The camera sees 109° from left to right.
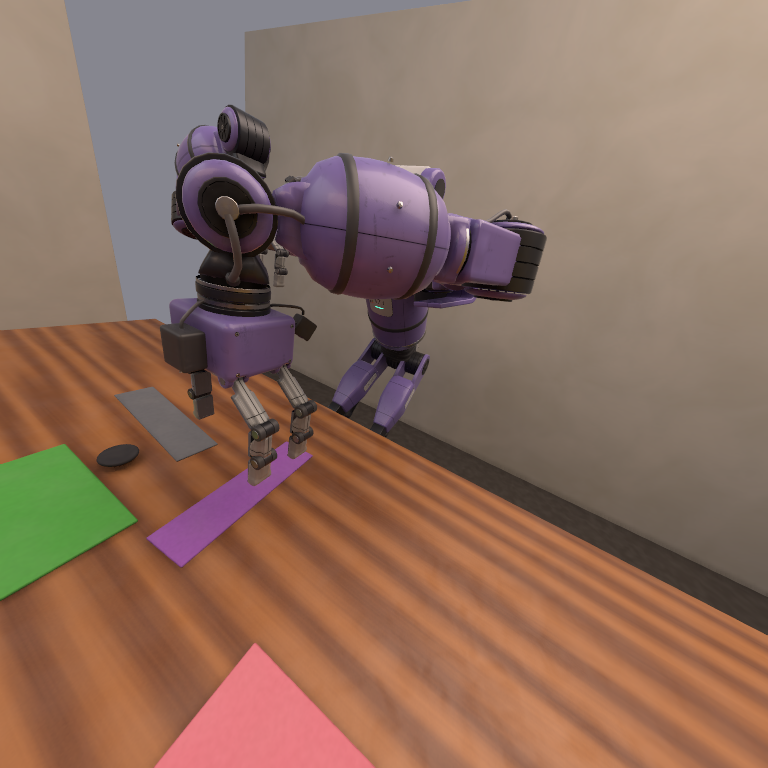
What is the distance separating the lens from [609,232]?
1.237 metres

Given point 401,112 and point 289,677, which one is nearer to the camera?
point 289,677

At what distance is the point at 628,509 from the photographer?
152.3 cm

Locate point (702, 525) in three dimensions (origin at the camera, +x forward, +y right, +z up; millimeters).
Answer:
(1385, 1618, -719)

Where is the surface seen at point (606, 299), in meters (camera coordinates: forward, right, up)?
(1.309, 1.069, 0.406)

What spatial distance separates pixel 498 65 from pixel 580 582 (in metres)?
1.962

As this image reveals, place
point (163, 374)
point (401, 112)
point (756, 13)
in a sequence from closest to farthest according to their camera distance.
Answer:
1. point (163, 374)
2. point (756, 13)
3. point (401, 112)

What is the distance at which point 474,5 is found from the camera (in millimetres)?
1232

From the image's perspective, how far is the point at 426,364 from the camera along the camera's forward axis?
117.4cm

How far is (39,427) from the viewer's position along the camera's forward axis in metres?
0.412

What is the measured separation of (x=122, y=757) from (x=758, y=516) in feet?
7.365

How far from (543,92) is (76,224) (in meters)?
2.372

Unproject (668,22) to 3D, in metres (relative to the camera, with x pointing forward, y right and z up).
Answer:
(1.001, 1.046, 1.328)

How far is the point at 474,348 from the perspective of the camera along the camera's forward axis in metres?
1.669

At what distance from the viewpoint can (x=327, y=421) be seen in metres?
0.578

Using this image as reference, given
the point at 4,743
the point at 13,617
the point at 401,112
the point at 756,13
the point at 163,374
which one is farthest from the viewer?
the point at 401,112

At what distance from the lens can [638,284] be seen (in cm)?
124.1

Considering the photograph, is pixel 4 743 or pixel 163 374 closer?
pixel 4 743

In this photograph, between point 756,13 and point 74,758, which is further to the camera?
point 756,13

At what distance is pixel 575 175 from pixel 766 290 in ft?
2.871

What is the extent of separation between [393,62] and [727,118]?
1.479 meters

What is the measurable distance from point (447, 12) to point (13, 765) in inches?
92.27

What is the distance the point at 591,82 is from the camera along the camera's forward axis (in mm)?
1132
